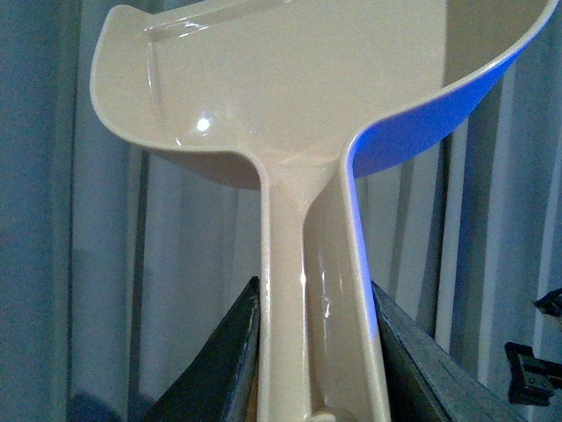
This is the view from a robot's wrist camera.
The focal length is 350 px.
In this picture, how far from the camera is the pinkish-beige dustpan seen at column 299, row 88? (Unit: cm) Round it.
About 19 cm.

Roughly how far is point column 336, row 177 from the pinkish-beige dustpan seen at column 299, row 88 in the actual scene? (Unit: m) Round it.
About 0.12 m.

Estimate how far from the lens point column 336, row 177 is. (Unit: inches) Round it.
About 4 in.

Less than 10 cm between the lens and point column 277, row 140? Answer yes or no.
No.

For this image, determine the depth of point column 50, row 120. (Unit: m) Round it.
About 0.61 m.

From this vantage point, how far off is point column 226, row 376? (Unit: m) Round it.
About 0.06 m.

